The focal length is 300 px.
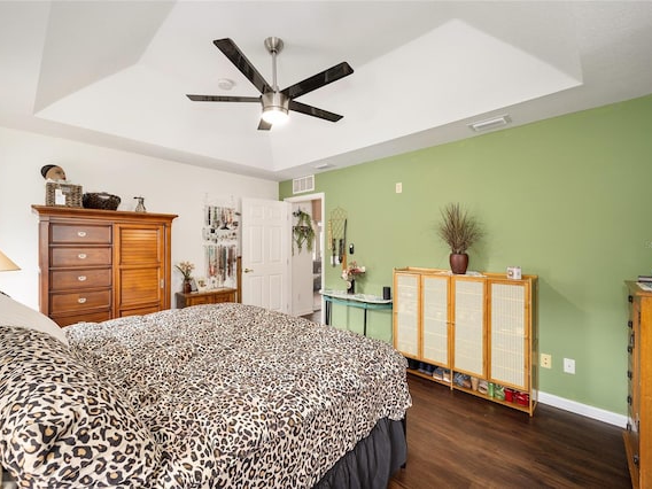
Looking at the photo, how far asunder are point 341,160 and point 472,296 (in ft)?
7.65

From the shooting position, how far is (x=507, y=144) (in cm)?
300

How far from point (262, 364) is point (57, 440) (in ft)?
2.98

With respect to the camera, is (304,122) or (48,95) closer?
(48,95)

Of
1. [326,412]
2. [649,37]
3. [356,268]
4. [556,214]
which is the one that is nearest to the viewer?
[326,412]

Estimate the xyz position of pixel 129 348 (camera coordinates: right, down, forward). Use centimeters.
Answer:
(-114, 60, 170)

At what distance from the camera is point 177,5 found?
6.66 feet

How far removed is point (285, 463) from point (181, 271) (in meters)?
3.44

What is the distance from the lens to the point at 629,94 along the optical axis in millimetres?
2349

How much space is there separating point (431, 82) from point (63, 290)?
3951 mm

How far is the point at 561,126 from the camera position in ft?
8.90

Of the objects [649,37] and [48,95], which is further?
[48,95]

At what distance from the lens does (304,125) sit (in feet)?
12.3

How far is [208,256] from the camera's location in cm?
439

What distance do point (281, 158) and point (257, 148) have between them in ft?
1.22

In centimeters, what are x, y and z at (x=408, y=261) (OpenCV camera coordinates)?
(101, 21, 375)

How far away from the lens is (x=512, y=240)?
2971mm

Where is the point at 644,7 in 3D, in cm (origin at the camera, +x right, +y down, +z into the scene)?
(159, -119, 154)

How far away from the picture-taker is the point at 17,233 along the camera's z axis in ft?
9.76

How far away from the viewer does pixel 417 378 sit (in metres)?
3.28

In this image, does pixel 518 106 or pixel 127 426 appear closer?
pixel 127 426

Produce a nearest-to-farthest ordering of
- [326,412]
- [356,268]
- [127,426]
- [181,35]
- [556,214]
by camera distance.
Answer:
1. [127,426]
2. [326,412]
3. [181,35]
4. [556,214]
5. [356,268]

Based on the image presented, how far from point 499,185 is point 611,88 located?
103 centimetres
